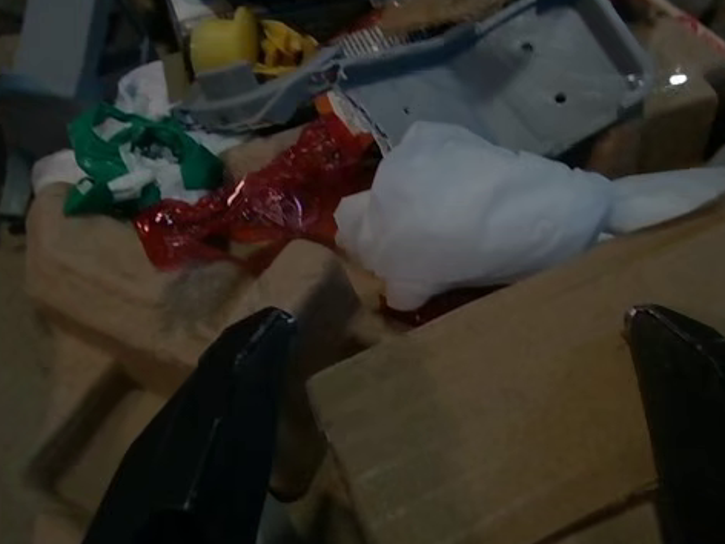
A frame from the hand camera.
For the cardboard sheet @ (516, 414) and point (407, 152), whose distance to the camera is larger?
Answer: Point (407, 152) lies farther out.
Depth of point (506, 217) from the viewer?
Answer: 5.1 inches or so.
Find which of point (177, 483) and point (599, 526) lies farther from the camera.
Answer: Point (599, 526) sits farther back.
